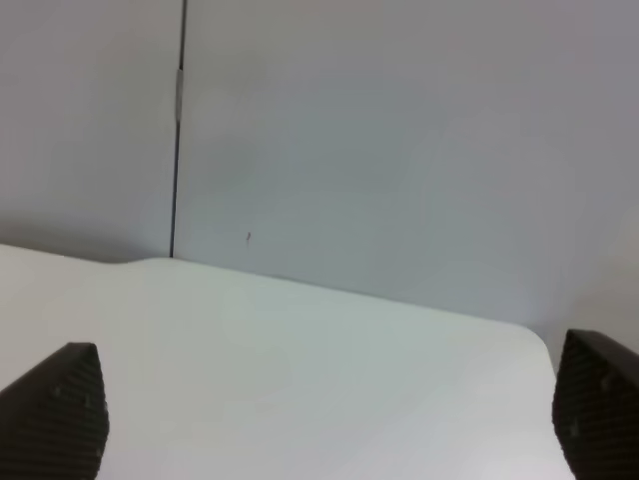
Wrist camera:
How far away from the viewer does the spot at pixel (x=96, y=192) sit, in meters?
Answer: 0.543 m
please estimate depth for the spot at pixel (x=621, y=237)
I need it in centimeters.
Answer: 51.4 cm
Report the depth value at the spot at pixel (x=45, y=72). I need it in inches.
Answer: 18.4 in
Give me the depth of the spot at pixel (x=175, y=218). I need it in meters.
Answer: 0.554 m
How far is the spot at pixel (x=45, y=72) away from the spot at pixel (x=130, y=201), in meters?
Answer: 0.128 m
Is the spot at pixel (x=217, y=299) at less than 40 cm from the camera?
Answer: No
